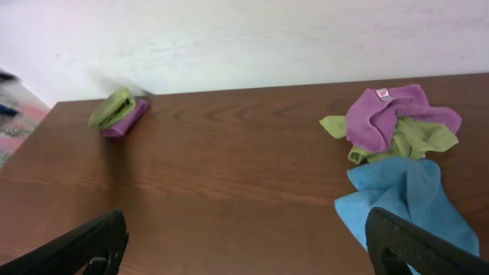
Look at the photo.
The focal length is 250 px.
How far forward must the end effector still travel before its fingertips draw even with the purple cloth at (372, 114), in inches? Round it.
About 14 inches.
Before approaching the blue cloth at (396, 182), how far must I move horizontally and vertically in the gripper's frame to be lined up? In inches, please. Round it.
Right by 10 inches, then down by 7 inches.
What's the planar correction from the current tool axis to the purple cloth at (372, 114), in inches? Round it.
Right by 9 inches, then down by 3 inches.
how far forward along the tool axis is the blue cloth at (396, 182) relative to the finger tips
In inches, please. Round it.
About 11 inches.
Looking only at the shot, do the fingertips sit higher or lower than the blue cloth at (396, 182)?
Lower.
